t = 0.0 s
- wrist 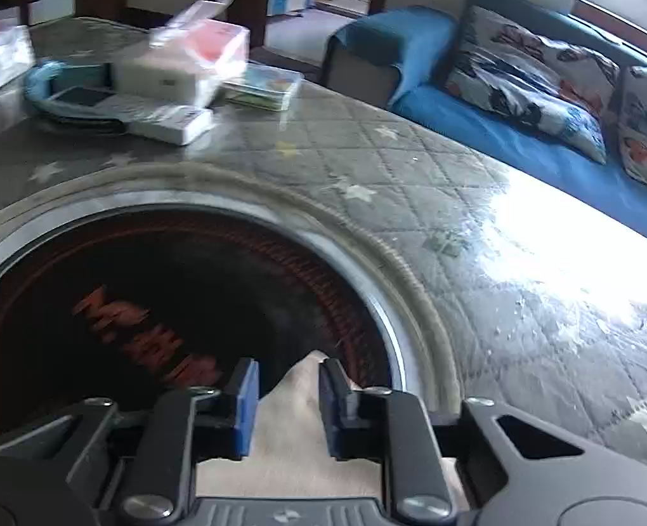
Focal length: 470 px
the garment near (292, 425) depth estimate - 196 mm
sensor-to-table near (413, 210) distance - 341 mm
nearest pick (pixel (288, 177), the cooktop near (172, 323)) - the cooktop near (172, 323)
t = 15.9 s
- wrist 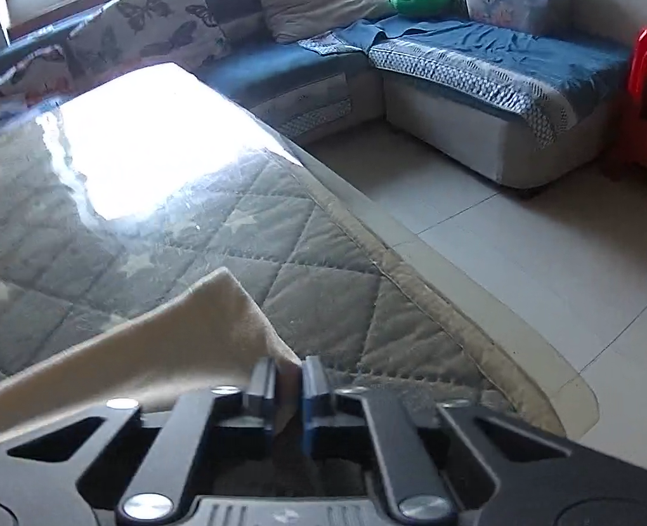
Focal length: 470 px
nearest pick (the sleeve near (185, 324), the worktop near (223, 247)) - the sleeve
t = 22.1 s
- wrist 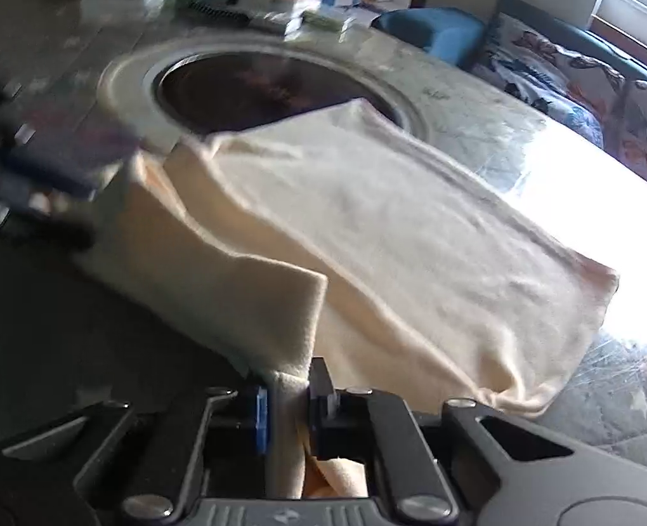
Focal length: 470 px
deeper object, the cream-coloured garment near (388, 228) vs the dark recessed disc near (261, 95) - the dark recessed disc
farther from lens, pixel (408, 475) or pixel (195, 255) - pixel (195, 255)
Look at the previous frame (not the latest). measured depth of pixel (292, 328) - 197 mm
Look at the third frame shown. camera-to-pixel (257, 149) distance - 332 mm
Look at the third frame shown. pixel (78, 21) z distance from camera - 495 mm
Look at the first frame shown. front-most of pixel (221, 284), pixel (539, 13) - pixel (221, 284)
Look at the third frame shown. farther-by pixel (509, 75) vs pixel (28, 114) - 1304 mm
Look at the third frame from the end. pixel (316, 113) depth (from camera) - 436 mm
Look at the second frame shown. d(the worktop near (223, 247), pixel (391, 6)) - 2066 mm
